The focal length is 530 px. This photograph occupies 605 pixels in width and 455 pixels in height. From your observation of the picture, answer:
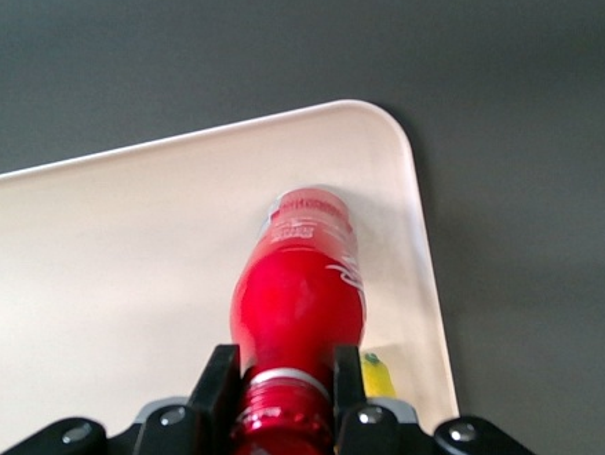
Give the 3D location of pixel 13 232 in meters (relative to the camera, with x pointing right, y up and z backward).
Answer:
(-0.188, -0.003, -0.347)

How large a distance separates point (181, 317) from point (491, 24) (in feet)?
0.813

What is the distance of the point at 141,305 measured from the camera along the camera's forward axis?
33.9 cm

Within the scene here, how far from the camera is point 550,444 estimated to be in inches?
12.09

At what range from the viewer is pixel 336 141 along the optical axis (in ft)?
0.977

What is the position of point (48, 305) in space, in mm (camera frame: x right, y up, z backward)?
(-165, -50, -351)

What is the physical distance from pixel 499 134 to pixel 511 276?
0.079m

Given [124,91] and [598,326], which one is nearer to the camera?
[598,326]

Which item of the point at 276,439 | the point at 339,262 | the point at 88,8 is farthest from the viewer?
the point at 88,8

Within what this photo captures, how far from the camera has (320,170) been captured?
30.2 centimetres

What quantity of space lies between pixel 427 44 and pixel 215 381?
0.220 metres

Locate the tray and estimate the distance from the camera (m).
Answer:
(46,290), 0.350 m

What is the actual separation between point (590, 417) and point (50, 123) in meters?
0.363

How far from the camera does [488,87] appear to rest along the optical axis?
0.914 ft

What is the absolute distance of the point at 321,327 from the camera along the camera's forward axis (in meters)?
0.156

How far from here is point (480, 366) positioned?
1.005 feet

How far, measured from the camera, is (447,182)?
0.956 ft

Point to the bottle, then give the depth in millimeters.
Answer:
[295, 290], 165 millimeters

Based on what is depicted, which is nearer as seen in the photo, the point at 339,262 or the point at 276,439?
the point at 276,439
